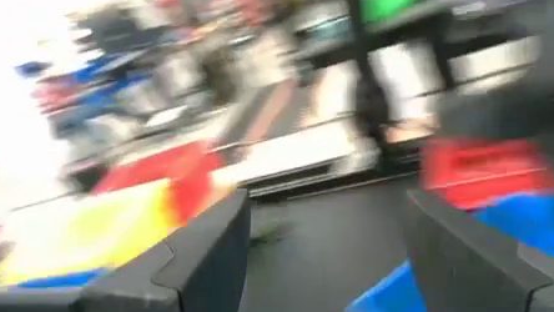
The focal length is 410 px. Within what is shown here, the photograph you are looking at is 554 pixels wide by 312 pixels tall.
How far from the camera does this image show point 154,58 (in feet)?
13.938

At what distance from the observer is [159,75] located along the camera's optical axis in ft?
14.108

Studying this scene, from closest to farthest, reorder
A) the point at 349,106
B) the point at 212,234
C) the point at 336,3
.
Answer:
the point at 212,234 < the point at 336,3 < the point at 349,106

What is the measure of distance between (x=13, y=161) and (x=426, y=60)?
3.928 m

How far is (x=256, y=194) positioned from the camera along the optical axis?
808mm

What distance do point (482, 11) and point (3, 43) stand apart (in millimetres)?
4139

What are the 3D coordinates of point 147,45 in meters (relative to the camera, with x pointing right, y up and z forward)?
(-1.350, 1.159, 4.223)

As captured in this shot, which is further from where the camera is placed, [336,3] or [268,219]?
[268,219]

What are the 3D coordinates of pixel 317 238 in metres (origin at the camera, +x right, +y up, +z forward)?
(0.064, -0.128, 0.634)

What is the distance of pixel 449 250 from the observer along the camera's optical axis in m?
0.079

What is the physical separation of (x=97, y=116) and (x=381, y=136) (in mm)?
3925

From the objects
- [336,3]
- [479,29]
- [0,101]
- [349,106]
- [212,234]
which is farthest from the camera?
[0,101]

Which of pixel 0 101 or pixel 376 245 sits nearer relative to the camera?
pixel 376 245

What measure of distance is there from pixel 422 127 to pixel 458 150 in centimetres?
13.3

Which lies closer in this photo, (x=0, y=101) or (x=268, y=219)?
(x=268, y=219)

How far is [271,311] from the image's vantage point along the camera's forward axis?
547 mm

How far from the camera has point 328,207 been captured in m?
0.690

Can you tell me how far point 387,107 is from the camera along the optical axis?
24.03 inches

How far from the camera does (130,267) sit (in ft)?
0.219

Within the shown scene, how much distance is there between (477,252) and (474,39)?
3.266 ft

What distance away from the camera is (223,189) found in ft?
1.941

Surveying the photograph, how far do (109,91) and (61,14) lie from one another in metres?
0.841

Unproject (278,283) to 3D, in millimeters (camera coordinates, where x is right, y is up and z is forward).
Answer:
(3, -182, 586)
